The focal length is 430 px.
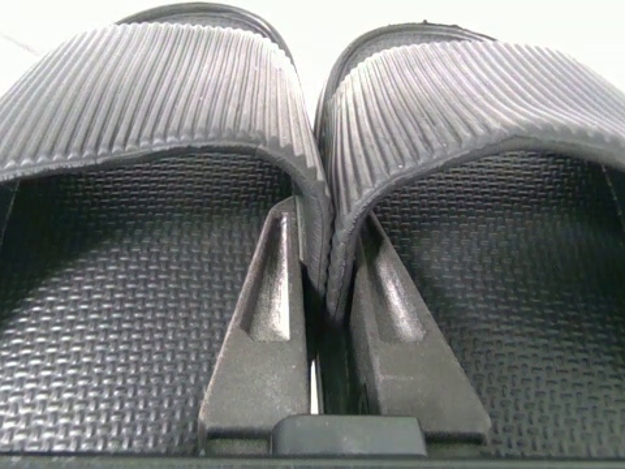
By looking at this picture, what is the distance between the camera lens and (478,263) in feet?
0.592

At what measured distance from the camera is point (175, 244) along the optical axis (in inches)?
6.90

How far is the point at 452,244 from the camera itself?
18.2 centimetres

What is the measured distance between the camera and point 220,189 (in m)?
0.183

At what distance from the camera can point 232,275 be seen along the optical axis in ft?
0.555

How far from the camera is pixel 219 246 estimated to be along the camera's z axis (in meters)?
0.175

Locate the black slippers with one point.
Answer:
(163, 130)

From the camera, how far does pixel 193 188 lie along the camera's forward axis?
0.185m

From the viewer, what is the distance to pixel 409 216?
18.3 centimetres
